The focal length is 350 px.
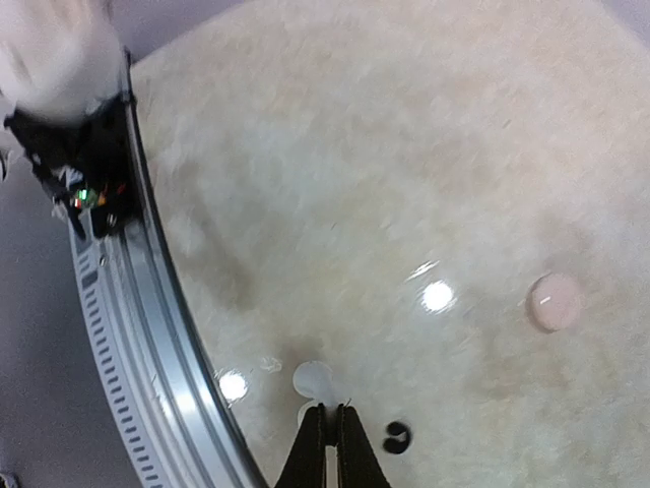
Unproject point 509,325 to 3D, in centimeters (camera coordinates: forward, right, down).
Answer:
(26.1, 15.5, 7.1)

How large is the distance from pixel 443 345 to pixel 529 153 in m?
0.204

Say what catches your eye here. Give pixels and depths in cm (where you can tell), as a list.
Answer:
- pale round disc (556, 302): 24.5 cm
- white earbud (313, 381)

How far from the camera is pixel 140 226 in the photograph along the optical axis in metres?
0.337

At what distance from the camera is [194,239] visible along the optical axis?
0.322 meters

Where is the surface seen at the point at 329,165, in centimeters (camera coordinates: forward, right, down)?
(32.0, 0.3, -7.2)

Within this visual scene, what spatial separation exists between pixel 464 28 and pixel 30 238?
2.091 ft

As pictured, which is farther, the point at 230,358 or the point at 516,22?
the point at 516,22

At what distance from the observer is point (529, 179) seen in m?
0.288

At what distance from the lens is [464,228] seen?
28.7 centimetres

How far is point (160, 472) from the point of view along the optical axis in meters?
0.268

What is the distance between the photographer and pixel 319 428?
3.15 inches

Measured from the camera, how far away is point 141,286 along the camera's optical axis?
319 mm

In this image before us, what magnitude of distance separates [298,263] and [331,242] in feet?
0.113

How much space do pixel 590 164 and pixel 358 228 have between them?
25.7cm

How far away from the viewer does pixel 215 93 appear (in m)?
0.366

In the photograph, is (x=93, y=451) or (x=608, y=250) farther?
(x=93, y=451)

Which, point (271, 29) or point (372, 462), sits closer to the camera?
point (372, 462)
